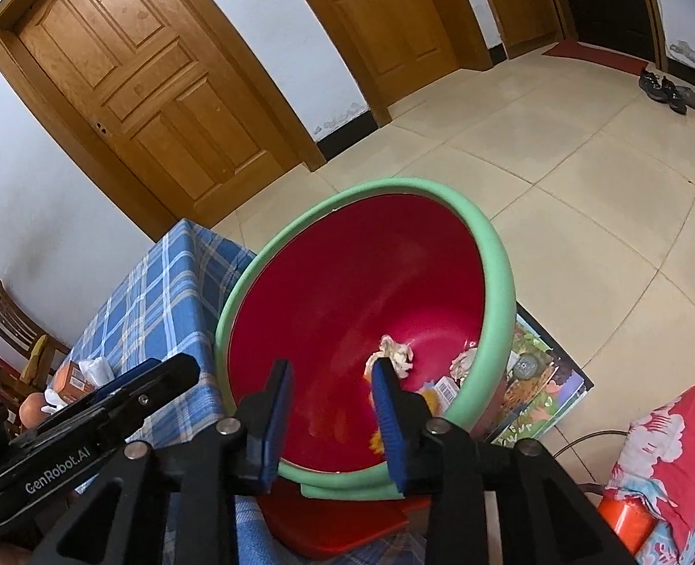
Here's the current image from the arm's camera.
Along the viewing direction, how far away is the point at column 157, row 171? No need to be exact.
around 1.4 meters
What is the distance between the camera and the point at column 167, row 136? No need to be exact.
around 1.4 meters
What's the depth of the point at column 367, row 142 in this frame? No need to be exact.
around 1.5 meters
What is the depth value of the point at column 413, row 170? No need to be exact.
around 1.2 meters
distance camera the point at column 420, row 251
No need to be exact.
around 0.3 meters
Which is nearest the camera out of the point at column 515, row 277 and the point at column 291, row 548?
the point at column 291, row 548
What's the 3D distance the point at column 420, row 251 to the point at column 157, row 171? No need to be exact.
around 1.7 meters
